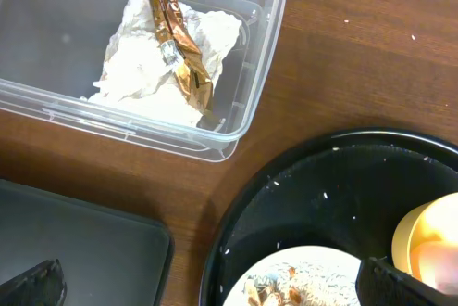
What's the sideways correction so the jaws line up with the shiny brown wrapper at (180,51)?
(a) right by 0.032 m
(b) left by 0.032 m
b
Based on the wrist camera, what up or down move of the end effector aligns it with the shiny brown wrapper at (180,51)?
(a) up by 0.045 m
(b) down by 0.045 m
a
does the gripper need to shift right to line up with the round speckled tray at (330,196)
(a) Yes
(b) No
a
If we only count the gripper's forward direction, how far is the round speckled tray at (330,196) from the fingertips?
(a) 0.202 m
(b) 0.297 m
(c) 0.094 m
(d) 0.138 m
a
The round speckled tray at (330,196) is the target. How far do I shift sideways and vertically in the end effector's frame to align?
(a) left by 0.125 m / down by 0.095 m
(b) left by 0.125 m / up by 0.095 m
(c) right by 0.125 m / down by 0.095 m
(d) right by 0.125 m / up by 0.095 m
c
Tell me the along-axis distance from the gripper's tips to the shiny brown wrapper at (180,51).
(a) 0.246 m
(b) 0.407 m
a
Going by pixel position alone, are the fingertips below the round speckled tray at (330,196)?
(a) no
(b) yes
b
